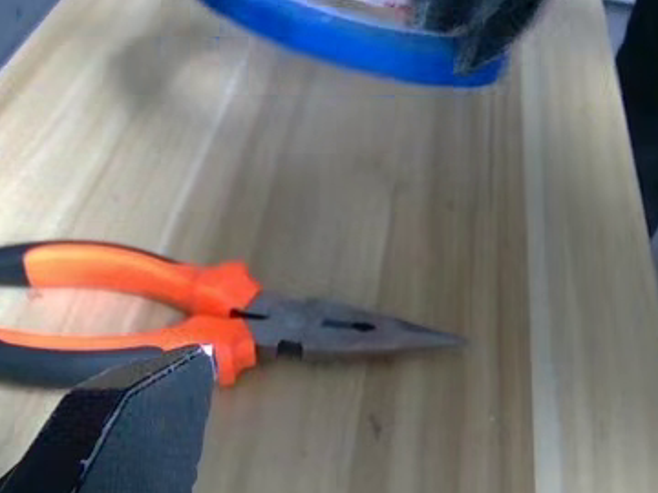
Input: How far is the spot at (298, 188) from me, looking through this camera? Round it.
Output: 30 cm
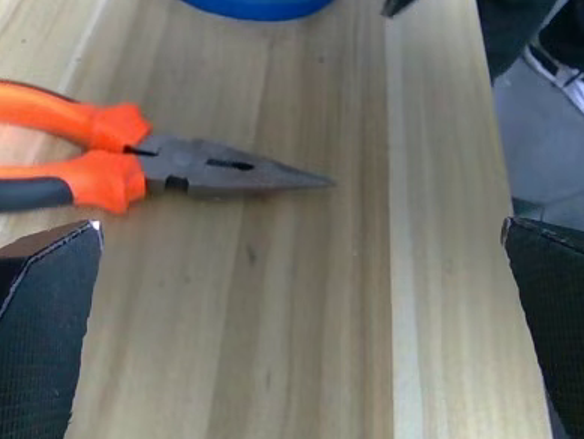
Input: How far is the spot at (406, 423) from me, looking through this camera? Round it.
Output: 19 cm
